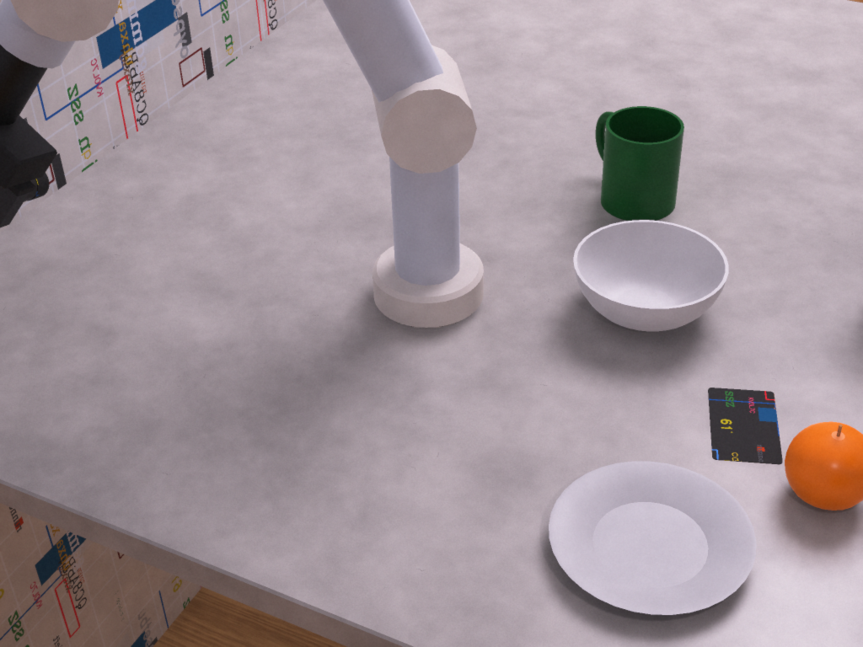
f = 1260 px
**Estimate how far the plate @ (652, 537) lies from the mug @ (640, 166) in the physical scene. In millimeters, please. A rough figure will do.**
Approximately 428 mm.

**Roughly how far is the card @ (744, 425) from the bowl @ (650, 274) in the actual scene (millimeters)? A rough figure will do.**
Best guess: 205 mm.

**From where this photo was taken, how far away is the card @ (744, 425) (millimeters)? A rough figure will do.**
I'd estimate 1017 mm.

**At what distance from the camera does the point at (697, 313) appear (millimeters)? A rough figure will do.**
1079 mm.

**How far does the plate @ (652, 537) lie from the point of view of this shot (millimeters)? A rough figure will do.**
I'd say 921 mm.

